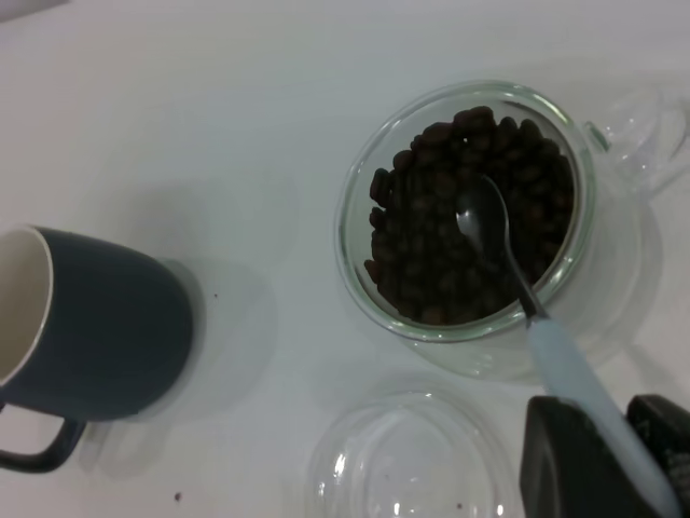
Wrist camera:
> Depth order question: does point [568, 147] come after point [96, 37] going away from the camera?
no
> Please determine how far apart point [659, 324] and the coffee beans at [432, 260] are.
9 centimetres
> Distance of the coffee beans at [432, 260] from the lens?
21 centimetres
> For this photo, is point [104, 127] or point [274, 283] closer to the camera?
point [274, 283]
